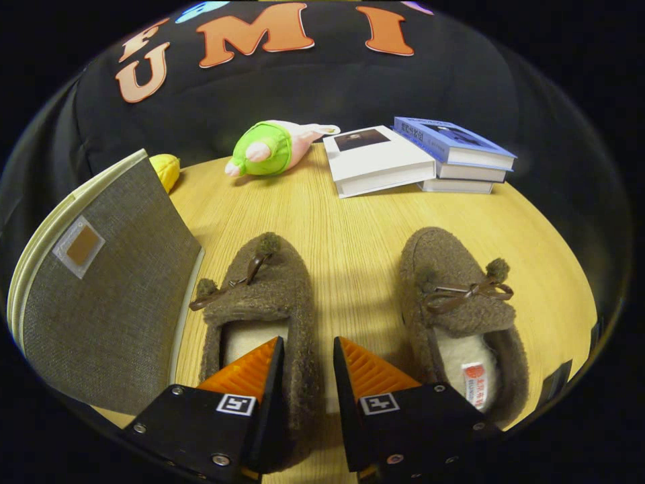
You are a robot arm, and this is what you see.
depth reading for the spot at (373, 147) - 36.3 centimeters
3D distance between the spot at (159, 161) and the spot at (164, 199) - 37.3 centimeters
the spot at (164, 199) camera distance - 18.6 centimeters
